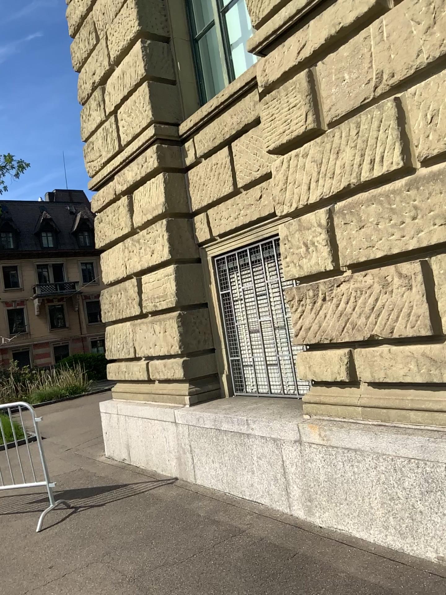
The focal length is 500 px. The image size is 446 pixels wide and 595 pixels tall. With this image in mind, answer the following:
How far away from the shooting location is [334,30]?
132 inches

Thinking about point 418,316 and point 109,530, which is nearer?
point 418,316

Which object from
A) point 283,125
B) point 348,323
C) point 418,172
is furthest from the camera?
point 283,125

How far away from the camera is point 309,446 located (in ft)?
11.7

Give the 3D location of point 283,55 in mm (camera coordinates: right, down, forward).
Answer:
(458, -1752, 3697)

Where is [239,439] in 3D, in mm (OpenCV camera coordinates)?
(147, 1259, 4215)

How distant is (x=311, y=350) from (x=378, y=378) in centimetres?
58

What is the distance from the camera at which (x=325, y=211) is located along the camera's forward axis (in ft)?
11.5

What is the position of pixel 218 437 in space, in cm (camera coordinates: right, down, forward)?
(-3, 131, 445)

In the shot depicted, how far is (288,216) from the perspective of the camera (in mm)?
3752

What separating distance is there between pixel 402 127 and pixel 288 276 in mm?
1300

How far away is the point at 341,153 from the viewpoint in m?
3.34

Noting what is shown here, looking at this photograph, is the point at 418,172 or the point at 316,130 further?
the point at 316,130

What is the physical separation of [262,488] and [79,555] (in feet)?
4.74

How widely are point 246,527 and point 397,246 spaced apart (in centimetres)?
223

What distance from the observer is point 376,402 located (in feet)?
10.6

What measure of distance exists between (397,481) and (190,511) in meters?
1.79

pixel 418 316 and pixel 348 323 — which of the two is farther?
pixel 348 323

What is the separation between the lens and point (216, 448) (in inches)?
176

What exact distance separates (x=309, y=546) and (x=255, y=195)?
2.93m

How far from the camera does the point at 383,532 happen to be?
121 inches

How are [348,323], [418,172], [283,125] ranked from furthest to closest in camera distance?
[283,125] → [348,323] → [418,172]

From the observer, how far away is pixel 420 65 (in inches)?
113
